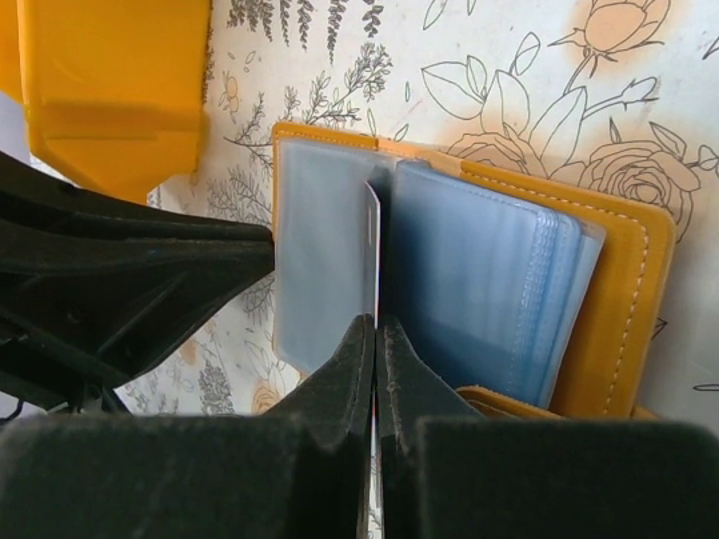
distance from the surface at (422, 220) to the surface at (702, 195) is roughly 6.2 cm
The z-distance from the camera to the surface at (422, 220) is 13.3 cm.
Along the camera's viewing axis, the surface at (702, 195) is 10.2 cm out.
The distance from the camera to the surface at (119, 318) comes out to 20.2 cm.
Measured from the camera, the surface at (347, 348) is 11.5 cm away.
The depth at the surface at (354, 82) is 17.9 cm.
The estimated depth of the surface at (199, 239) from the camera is 21.0 cm.
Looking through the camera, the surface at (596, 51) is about 11.4 cm away.
